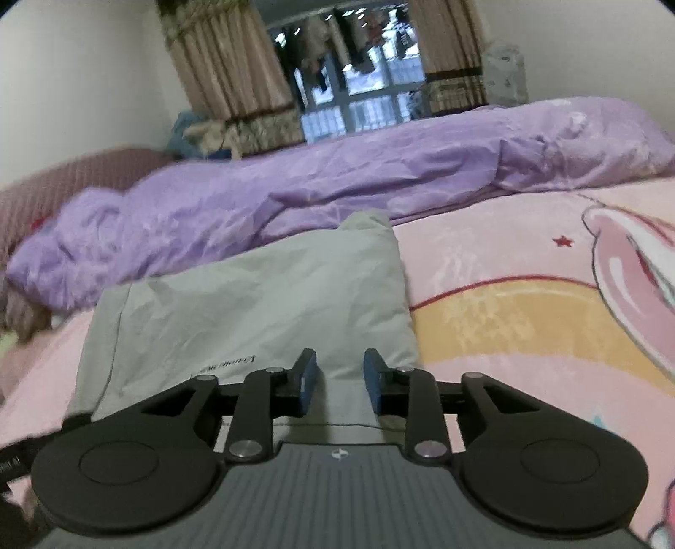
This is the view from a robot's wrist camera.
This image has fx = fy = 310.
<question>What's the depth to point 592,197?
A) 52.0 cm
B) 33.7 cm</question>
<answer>B</answer>
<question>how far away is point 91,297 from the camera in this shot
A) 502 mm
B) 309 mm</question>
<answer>A</answer>
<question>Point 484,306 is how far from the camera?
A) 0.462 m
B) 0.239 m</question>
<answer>B</answer>
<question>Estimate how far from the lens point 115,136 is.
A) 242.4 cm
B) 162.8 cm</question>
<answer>B</answer>
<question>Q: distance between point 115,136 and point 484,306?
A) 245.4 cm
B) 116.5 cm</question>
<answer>A</answer>
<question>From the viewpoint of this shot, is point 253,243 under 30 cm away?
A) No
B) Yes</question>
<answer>A</answer>
